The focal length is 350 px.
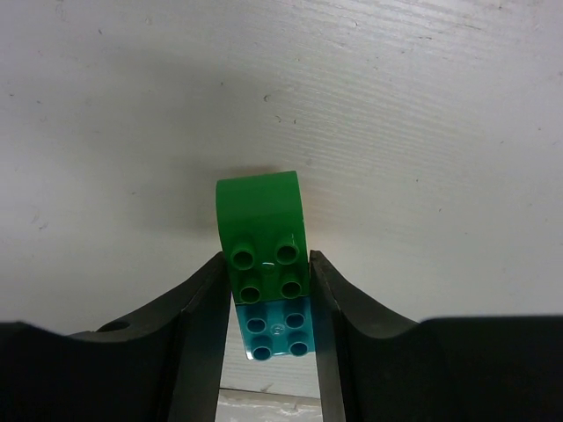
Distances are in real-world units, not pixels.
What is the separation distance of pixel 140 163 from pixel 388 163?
0.113 meters

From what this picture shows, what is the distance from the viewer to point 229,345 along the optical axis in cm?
20.2

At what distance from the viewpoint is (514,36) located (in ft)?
0.468

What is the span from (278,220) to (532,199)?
0.139 m

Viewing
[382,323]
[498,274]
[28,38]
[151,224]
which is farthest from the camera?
[498,274]

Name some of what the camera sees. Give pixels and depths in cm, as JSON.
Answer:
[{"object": "green lego", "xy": [261, 229], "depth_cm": 12.8}]

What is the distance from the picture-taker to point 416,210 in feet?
0.572

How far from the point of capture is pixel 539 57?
0.147m

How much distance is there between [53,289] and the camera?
0.180 metres

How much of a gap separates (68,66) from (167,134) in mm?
45

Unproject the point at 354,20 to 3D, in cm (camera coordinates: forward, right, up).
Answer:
(13.6, 2.8, 7.6)

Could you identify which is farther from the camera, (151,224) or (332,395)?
(151,224)

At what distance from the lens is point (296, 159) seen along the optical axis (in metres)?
0.159

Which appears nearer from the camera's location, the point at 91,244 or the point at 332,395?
the point at 332,395

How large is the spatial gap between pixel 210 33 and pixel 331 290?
10.7cm

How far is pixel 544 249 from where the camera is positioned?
0.627 ft

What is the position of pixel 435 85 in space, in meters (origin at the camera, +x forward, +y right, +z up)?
(0.149, 0.066, 0.055)

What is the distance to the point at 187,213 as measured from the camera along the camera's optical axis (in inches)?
6.54
